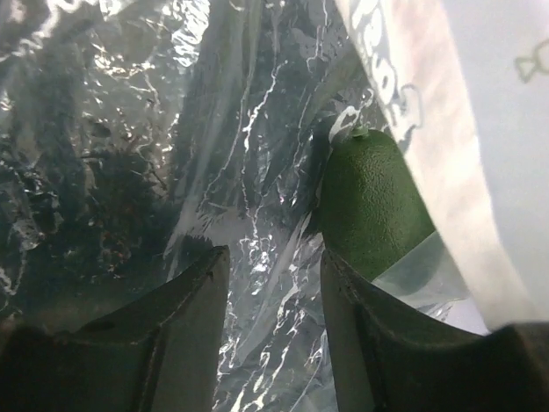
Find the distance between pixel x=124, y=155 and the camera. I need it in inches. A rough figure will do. I'd estimate 4 inches.
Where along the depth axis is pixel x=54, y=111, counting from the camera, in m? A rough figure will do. Approximately 0.09 metres.
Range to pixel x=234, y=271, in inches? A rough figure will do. I'd estimate 7 inches.
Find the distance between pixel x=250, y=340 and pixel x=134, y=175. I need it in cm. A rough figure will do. That's roughly 13 centimetres.
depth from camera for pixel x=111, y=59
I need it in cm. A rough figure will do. I'd say 9 centimetres.
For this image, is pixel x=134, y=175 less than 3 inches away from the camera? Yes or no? no
